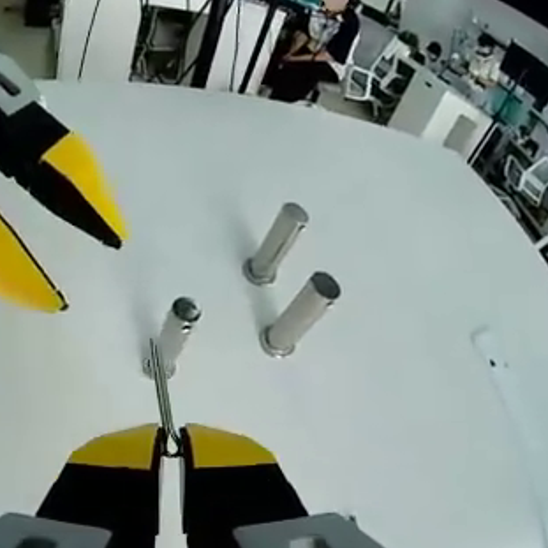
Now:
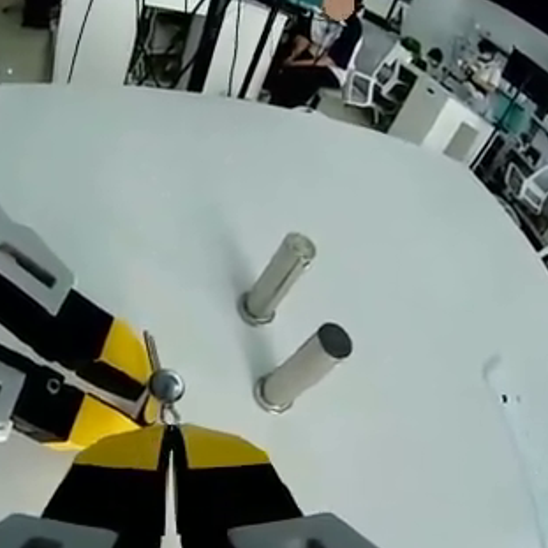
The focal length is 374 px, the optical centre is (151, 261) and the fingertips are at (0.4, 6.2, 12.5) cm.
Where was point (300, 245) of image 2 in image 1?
[295, 212]
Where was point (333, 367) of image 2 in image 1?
[327, 309]
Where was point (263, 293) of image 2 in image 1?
[265, 256]
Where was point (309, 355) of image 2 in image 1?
[305, 297]
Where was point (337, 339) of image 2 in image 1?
[327, 283]
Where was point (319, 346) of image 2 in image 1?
[313, 288]
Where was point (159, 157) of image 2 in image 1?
[168, 145]
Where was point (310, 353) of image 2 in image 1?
[306, 295]
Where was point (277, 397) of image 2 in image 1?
[280, 341]
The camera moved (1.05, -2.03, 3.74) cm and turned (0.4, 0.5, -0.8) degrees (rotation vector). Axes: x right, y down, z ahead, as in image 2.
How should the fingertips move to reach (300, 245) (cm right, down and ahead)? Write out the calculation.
In image 1: (295, 212)
Lens distortion: too large to triangulate
Depth by eye ≈ 19.0 cm
Right of the camera ≈ 8.0 cm
Down from the camera ≈ -0.9 cm
Offset = (right, down, depth) - fingertips = (8.0, -0.9, 19.0) - (0.4, 6.2, 12.5) = (7.6, -7.1, 6.5) cm
If I closed now, would that point be between the fingertips? no
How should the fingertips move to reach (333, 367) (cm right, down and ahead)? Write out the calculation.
In image 1: (327, 309)
Lens distortion: too large to triangulate
Depth by eye ≈ 15.2 cm
Right of the camera ≈ 8.3 cm
Down from the camera ≈ 4.8 cm
Offset = (right, down, depth) - fingertips = (8.3, 4.8, 15.2) - (0.4, 6.2, 12.5) = (7.9, -1.4, 2.7) cm
If I closed now, would that point be between the fingertips? no
